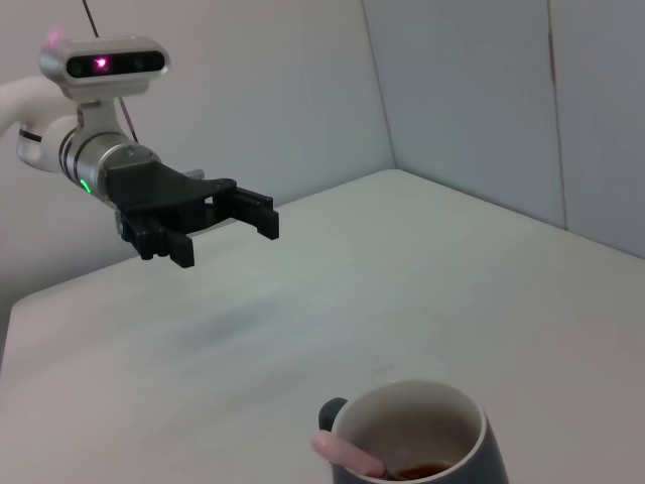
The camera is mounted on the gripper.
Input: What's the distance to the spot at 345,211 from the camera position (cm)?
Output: 85.5 cm
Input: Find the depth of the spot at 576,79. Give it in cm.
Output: 56.7 cm
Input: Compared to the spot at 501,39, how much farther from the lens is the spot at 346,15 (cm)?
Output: 26.7 cm
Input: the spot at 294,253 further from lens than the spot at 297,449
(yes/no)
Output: Yes
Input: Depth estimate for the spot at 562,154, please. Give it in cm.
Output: 62.1 cm
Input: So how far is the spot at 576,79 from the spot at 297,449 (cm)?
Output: 41.0 cm
